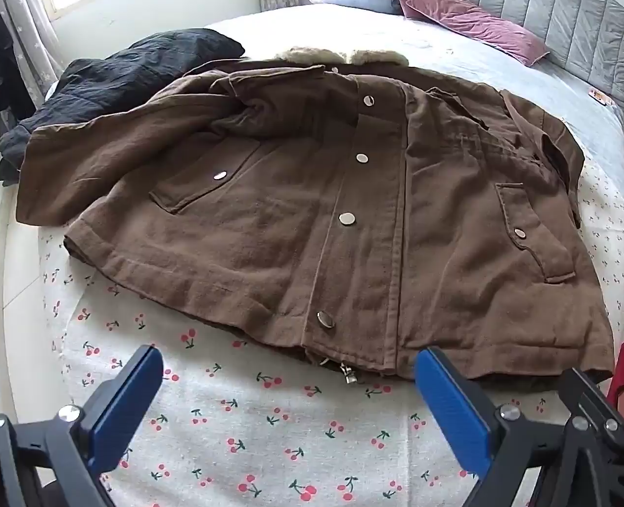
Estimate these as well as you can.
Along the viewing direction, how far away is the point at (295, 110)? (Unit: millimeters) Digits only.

337

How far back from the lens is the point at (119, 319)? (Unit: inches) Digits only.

8.3

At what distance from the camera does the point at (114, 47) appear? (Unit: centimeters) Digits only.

138.0

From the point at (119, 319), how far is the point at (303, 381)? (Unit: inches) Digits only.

6.3

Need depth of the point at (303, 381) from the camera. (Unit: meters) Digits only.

0.189

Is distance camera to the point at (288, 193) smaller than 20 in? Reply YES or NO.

YES

